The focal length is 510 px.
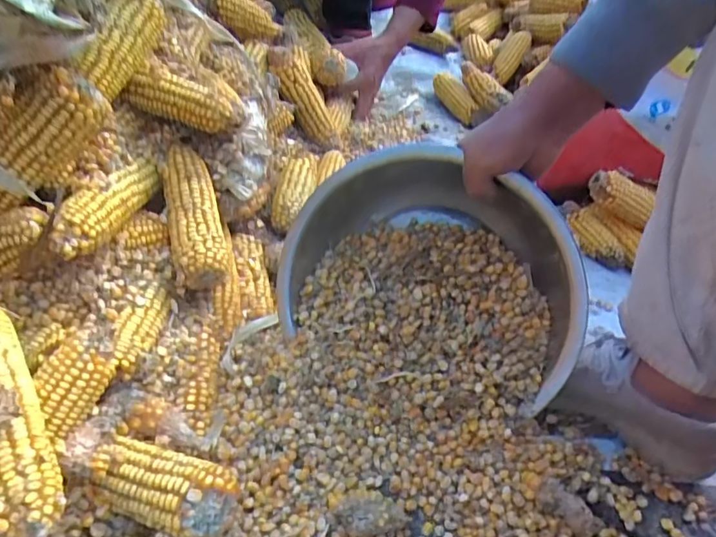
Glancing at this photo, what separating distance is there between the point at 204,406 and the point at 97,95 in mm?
285

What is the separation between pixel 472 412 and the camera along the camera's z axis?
0.466m

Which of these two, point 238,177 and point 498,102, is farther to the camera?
point 498,102

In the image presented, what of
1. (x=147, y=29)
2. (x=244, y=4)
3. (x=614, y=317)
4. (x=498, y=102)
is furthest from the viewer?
(x=498, y=102)

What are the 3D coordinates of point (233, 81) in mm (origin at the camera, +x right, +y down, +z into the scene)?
(-160, -242, 662)

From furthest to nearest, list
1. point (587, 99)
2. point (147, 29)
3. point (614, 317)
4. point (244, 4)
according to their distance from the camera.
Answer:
point (244, 4), point (614, 317), point (147, 29), point (587, 99)

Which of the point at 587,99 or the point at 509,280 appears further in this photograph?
the point at 509,280

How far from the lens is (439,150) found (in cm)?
45.8

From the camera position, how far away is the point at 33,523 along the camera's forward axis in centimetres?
29.6

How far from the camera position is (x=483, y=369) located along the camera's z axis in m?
0.467

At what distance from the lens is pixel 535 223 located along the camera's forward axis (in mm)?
523

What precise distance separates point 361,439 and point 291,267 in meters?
0.180

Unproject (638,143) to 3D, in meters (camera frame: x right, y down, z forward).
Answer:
(0.415, -0.184, 0.758)

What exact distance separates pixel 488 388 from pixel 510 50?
0.840m

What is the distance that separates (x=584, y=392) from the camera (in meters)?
0.499

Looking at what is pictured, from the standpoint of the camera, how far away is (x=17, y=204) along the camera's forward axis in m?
0.434

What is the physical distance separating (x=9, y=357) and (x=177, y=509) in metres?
0.153

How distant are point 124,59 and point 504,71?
2.615 feet

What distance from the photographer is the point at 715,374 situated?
42.9 cm

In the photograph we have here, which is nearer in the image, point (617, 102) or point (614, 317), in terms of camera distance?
point (617, 102)

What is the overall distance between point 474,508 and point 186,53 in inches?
24.28

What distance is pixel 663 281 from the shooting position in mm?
419

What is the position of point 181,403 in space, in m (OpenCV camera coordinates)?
(-0.155, 0.118, 0.451)
